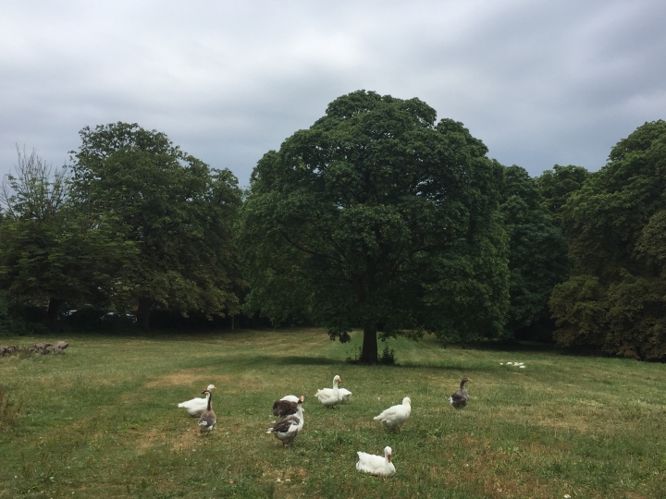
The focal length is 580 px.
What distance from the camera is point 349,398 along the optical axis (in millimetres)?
15728

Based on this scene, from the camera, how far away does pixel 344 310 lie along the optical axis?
27104 mm

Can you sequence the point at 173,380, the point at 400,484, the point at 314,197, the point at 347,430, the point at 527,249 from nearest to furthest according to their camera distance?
the point at 400,484 → the point at 347,430 → the point at 173,380 → the point at 314,197 → the point at 527,249

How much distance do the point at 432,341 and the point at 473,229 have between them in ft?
88.7

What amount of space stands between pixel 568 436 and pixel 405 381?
33.9 ft

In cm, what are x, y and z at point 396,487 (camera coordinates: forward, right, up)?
(800, 88, -329)

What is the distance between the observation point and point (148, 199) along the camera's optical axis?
47.8m

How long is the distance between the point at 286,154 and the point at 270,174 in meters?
2.69

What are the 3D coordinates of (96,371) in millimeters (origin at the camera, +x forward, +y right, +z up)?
(23453, -9443, -4863)

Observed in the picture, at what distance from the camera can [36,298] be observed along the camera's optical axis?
41389mm

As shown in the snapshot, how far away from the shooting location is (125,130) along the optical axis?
5076 centimetres

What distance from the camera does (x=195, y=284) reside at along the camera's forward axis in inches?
1892

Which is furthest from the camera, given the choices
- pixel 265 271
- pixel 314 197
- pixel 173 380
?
pixel 265 271

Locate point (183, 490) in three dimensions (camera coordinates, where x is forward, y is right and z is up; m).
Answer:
(8.02, -2.05, -3.31)

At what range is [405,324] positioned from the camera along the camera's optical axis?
2727 centimetres

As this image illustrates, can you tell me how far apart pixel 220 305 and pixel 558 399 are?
3696 centimetres

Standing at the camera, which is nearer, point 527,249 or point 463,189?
point 463,189

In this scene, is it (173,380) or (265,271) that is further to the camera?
(265,271)

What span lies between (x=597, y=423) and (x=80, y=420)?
1176cm

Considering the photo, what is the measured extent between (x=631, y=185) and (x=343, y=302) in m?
25.8

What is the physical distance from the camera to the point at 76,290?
139ft

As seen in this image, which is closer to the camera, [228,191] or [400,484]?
[400,484]

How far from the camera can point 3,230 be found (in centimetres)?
4113
